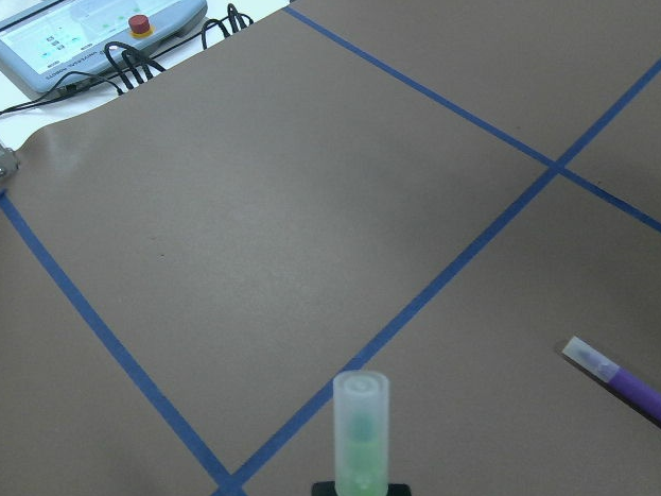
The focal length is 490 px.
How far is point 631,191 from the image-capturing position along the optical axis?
0.457 metres

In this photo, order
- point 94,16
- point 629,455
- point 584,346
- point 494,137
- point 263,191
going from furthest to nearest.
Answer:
1. point 94,16
2. point 494,137
3. point 263,191
4. point 584,346
5. point 629,455

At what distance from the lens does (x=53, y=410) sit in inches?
13.83

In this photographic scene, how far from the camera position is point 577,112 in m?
0.519

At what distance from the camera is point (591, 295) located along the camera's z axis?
0.397m

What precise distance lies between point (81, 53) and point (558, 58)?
645 mm

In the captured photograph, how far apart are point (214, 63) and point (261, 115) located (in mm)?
110

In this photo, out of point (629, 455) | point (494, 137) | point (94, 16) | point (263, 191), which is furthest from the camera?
point (94, 16)

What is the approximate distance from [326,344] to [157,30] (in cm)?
59.6

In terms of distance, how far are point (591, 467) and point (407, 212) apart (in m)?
0.238

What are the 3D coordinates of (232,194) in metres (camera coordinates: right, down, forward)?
(-0.092, -0.050, 0.463)

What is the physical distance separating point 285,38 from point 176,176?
9.55 inches

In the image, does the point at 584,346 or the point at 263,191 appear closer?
the point at 584,346

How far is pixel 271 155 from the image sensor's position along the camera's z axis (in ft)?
1.608

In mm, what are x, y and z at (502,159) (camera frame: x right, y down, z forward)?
(168, -86, 482)

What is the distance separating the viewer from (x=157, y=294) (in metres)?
0.404

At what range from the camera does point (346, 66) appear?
22.34 inches

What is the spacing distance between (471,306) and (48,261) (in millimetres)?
359

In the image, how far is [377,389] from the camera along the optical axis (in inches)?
5.45

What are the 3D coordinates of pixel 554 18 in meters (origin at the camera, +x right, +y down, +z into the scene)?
(0.280, -0.287, 0.615)

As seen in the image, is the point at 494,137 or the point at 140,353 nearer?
the point at 140,353

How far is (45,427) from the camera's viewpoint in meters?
0.345
